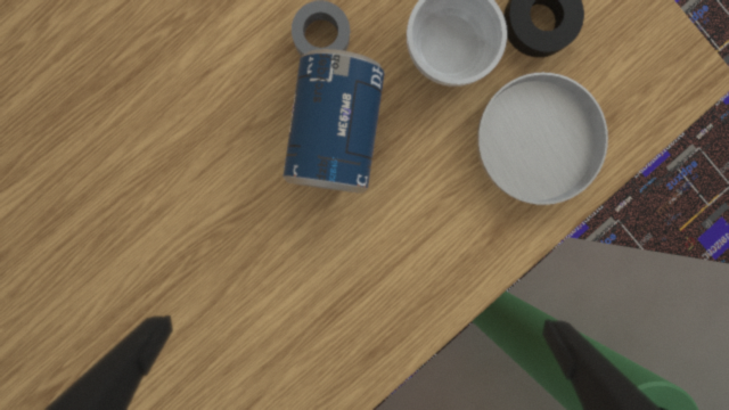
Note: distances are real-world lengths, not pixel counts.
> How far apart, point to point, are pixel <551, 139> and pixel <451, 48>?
About 12.9 cm.
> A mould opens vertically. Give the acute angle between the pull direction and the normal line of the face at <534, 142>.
About 0°.
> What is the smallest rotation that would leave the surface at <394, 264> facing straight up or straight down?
About 0°.
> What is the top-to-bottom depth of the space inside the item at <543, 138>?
About 1.6 cm.
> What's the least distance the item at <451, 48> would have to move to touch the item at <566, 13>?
About 1.5 cm.
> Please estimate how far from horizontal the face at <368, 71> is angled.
About 38°.
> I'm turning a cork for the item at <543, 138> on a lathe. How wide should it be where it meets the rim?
About 11.8 cm.
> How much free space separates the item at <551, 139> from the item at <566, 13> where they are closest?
About 2.0 cm.
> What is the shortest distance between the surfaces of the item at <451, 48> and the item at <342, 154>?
About 2.9 cm.
